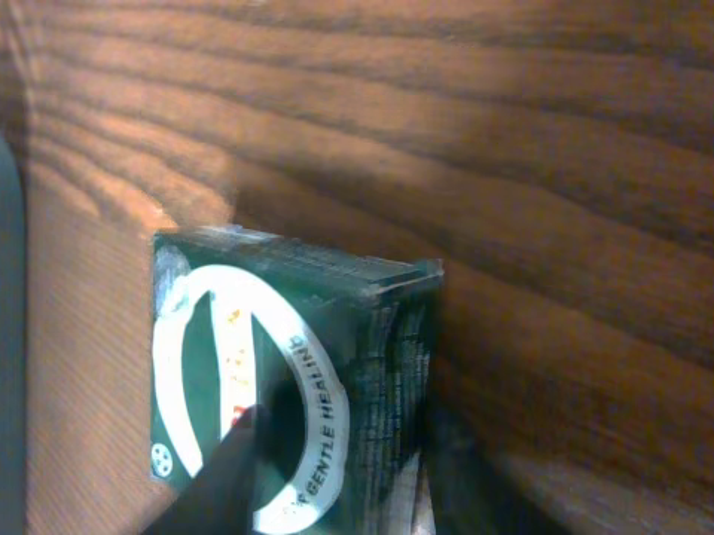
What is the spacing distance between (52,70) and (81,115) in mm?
29

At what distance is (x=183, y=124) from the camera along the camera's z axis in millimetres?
135

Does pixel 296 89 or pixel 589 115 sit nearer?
pixel 589 115

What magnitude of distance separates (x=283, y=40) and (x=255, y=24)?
1.1 centimetres

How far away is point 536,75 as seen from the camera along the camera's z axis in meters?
0.081

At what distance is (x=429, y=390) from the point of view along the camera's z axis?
0.096 metres

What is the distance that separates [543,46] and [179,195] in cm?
10.3

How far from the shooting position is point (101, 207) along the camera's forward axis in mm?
167

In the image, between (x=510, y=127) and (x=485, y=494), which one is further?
(x=510, y=127)

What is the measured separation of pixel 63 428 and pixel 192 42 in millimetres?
179

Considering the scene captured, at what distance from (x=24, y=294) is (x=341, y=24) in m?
0.201

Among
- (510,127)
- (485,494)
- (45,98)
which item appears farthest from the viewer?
(45,98)

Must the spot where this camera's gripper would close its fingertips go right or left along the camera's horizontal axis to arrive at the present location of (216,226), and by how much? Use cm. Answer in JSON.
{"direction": "left", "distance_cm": 3.3}

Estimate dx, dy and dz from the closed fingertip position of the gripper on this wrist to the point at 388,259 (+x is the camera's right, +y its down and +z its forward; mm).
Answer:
(13, -36, 6)

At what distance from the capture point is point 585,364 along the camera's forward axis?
0.267 ft

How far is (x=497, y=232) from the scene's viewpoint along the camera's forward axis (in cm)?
8.7

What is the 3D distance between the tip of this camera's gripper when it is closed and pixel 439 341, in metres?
0.030

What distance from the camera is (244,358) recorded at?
8.9cm

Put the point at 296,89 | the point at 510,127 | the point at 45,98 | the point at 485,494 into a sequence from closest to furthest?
the point at 485,494
the point at 510,127
the point at 296,89
the point at 45,98

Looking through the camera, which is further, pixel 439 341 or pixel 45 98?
pixel 45 98

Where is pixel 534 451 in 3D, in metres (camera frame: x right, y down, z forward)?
(0.032, 0.033, 0.088)

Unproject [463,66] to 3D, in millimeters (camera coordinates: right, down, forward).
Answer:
(19, -36, 87)

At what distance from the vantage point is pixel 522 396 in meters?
0.088

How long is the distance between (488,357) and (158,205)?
10.8 cm

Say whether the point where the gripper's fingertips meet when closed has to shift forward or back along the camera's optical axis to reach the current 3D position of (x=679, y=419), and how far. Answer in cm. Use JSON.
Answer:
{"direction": "back", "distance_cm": 2.0}

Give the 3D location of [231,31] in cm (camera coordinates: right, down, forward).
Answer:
(-3.2, -6.0, 12.0)

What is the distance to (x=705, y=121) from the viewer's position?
0.069 m
